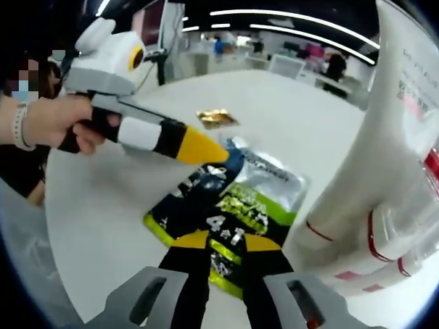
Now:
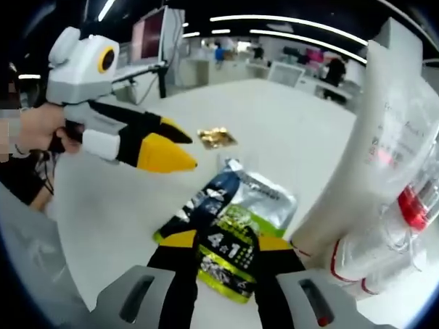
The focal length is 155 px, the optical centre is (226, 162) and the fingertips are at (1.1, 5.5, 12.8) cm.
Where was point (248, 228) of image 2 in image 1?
[254, 210]
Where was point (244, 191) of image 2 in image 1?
[249, 170]
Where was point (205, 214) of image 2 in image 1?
[205, 193]
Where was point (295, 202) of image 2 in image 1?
[306, 185]
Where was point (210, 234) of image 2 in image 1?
[210, 216]
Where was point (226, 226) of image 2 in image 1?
[229, 207]
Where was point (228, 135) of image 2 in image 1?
[230, 117]
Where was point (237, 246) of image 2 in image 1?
[241, 230]
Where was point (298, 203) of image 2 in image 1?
[308, 185]
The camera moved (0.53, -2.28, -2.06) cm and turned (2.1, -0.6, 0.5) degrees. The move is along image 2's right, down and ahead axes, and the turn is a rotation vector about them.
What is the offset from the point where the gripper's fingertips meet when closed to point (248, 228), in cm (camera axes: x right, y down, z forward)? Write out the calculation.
Match in image 1: (254, 210)
Lens distortion: too large to triangulate
Depth ≈ 15.9 cm
Right of the camera ≈ 2.4 cm
Down from the camera ≈ 7.3 cm
From the fingertips = (right, down, depth) - fingertips = (2.4, 7.3, 15.9) - (1.1, 5.5, 12.8) = (1.3, 1.8, 3.1) cm
Between the fingers? no
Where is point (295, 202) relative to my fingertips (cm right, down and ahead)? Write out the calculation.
Match in image 1: (306, 185)
Lens distortion: too large to triangulate
Depth ≈ 19.2 cm
Right of the camera ≈ 9.4 cm
Down from the camera ≈ 5.5 cm
From the fingertips = (right, down, depth) - fingertips = (9.4, 5.5, 19.2) - (1.1, 5.5, 12.8) = (8.3, 0.0, 6.4) cm
Between the fingers? no
